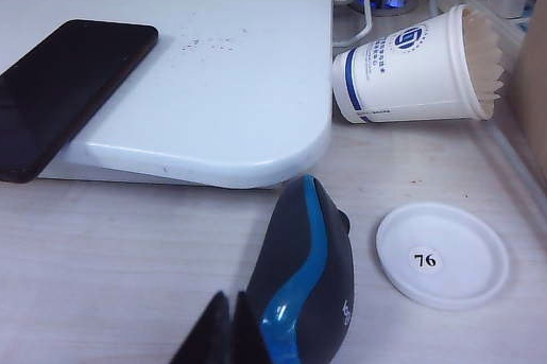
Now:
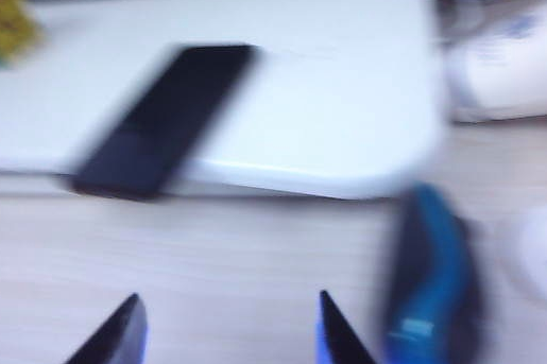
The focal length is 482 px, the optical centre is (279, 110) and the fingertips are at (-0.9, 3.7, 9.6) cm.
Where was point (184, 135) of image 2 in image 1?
[63, 113]
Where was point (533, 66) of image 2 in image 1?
[410, 74]
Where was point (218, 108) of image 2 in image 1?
[105, 89]
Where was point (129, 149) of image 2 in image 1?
out of view
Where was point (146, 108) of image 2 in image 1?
[18, 82]
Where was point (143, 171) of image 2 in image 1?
[12, 150]
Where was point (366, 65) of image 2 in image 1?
[264, 60]
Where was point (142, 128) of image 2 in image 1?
[15, 104]
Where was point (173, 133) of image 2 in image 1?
[50, 110]
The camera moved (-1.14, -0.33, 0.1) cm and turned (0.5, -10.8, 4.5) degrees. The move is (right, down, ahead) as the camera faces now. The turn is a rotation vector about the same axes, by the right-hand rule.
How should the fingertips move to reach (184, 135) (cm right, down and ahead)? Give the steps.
In image 1: (63, 113)
Lens distortion: small
Without the rotation = (63, 113) rotated by (-0.5, 10.8, -4.5) degrees = (166, 129)
Shift in x = 166 - 184 = -18 px
Pixels from centre = 166 - 279 = -113 px
Depth = (focal length × move right - pixels from centre × move ahead) / shift = (482 × (-1.14) - (-113) × 0.1) / (-18) = (-549.48 - (-11.3)) / (-18) = -538.18 / (-18) = 29.9 cm
Right of the camera = (x - centre x) × depth / focal length = (184 - 279) × 29.9 / 482 = -5.9 cm
Down from the camera = (y - centre y) × depth / focal length = (135 - 110) × 29.9 / 482 = 1.6 cm
From the fingertips = (right, down, depth) - fingertips = (-5.9, 1.6, 29.9) - (-0.9, 3.7, 9.6) = (-5.0, -2.1, 20.3) cm
Between the fingers? no
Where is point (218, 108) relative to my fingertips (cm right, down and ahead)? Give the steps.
In image 1: (105, 89)
Lens distortion: small
Without the rotation = (105, 89) rotated by (-0.5, 10.8, -4.5) degrees = (201, 104)
Shift in x = 201 - 218 = -17 px
Pixels from centre = 201 - 279 = -78 px
Depth = (focal length × move right - pixels from centre × move ahead) / shift = (482 × (-1.14) - (-78) × 0.1) / (-17) = (-549.48 - (-7.8)) / (-17) = -541.68 / (-17) = 31.9 cm
Right of the camera = (x - centre x) × depth / focal length = (218 - 279) × 31.9 / 482 = -4.0 cm
Down from the camera = (y - centre y) × depth / focal length = (108 - 110) × 31.9 / 482 = -0.1 cm
From the fingertips = (right, down, depth) - fingertips = (-4.0, -0.1, 31.9) - (-0.9, 3.7, 9.6) = (-3.1, -3.8, 22.3) cm
Between the fingers? no
